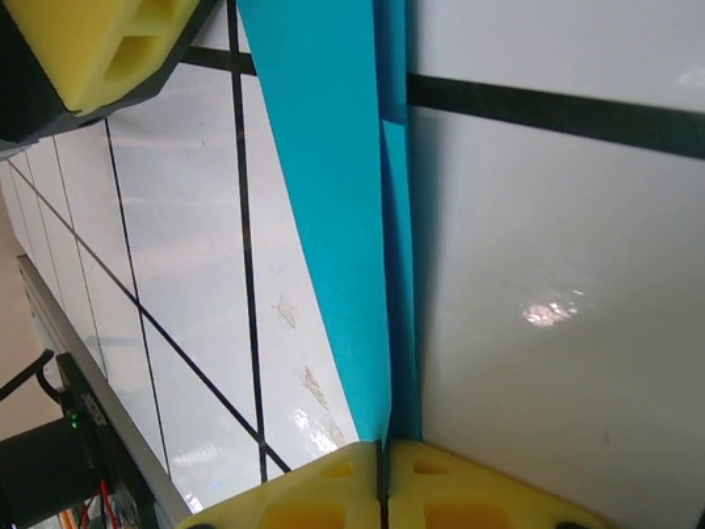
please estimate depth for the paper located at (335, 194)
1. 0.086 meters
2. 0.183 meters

1

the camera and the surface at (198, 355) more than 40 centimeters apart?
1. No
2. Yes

1

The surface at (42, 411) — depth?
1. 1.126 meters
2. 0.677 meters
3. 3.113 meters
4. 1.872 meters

2

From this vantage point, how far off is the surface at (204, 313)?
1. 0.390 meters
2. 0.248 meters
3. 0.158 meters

3

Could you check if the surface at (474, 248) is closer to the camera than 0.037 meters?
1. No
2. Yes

1

